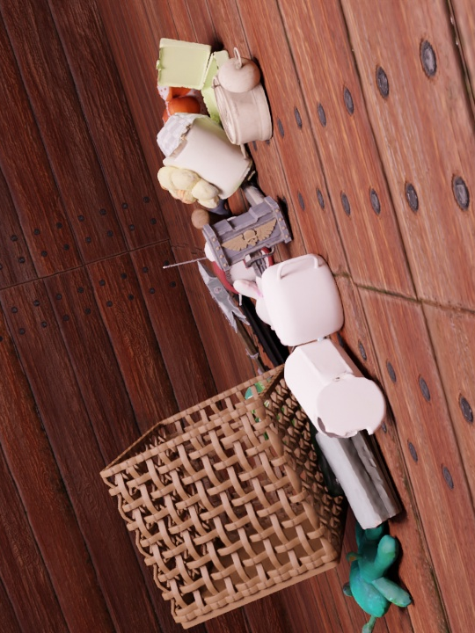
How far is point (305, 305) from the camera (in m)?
0.863
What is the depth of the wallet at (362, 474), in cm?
93.4
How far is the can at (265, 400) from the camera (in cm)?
137.1
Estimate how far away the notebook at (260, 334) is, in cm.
133.5
